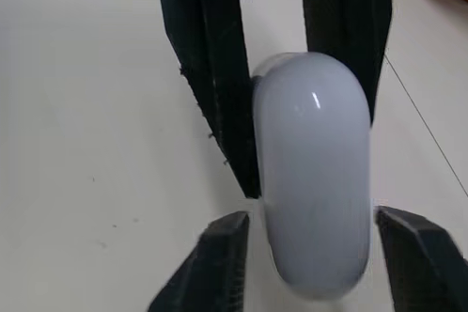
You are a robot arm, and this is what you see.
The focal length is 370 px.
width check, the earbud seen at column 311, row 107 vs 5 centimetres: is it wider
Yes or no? no
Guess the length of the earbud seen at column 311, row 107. ~5 centimetres
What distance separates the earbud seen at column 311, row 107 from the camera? ~7 centimetres
